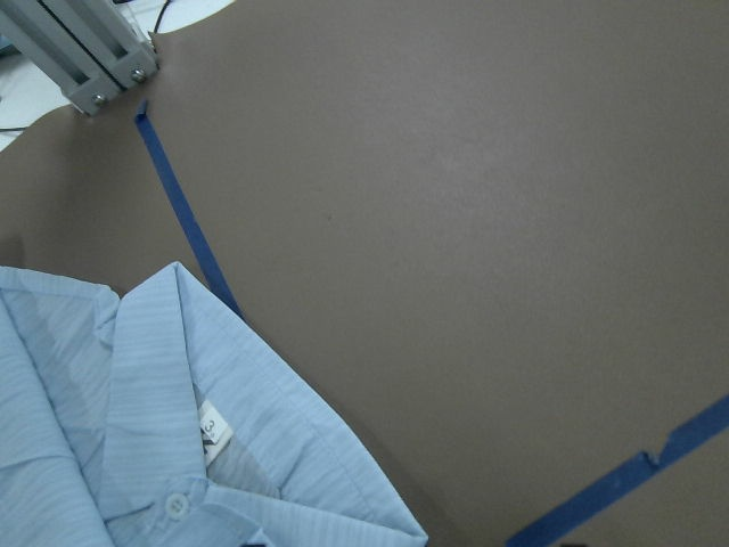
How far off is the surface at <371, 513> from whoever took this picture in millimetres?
229 mm
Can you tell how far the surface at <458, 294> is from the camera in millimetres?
262 mm
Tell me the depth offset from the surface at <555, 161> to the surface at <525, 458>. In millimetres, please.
-54 mm
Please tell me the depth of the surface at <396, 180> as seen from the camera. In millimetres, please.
298 mm
